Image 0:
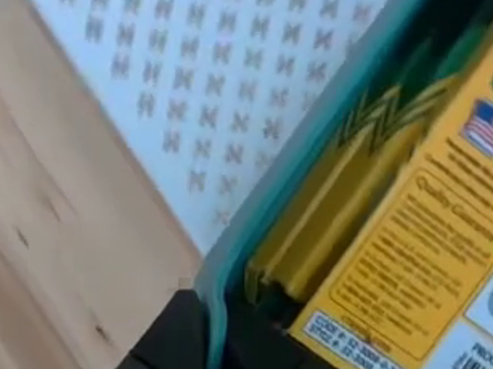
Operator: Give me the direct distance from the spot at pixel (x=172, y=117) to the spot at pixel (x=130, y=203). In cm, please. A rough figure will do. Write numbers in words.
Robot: Fourteen centimetres
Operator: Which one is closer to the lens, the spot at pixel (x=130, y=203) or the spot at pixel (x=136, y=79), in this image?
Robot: The spot at pixel (x=136, y=79)
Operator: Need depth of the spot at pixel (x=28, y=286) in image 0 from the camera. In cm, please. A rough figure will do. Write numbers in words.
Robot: Thirty-one centimetres
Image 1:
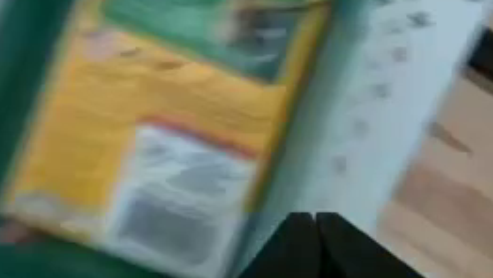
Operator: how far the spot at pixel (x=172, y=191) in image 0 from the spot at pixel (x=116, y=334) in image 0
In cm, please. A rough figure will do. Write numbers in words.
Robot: Seventeen centimetres
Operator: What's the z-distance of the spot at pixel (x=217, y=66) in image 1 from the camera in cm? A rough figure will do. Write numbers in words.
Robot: Twenty-two centimetres
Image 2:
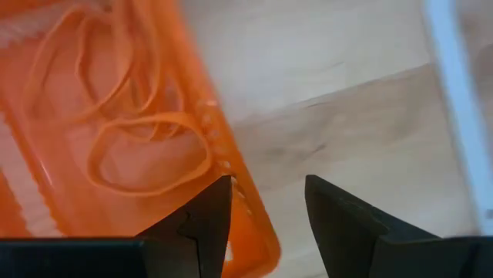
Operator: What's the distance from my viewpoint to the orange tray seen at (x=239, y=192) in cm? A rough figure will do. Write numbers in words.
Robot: Fourteen centimetres
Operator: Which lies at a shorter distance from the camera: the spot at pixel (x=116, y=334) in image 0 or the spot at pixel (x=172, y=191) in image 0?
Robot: The spot at pixel (x=172, y=191) in image 0
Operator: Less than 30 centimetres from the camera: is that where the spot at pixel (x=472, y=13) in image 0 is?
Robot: Yes
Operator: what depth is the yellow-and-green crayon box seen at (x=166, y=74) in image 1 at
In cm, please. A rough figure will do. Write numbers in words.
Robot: Twenty-two centimetres
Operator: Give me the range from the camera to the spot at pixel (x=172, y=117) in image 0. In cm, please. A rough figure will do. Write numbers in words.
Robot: Eighteen centimetres
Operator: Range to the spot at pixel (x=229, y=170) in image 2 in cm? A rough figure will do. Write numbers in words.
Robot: Fourteen centimetres
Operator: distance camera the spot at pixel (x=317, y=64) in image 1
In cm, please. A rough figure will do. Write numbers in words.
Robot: Twenty-three centimetres
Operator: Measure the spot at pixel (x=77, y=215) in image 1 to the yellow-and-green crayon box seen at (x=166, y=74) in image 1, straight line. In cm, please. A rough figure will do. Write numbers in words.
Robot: Six centimetres
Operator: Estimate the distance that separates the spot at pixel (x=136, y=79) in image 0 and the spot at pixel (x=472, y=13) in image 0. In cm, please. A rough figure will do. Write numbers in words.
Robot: Ten centimetres
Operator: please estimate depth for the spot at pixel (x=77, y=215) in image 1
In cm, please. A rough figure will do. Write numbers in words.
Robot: Twenty-two centimetres
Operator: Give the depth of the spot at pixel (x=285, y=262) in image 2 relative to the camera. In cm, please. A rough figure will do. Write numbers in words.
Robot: Fifteen centimetres
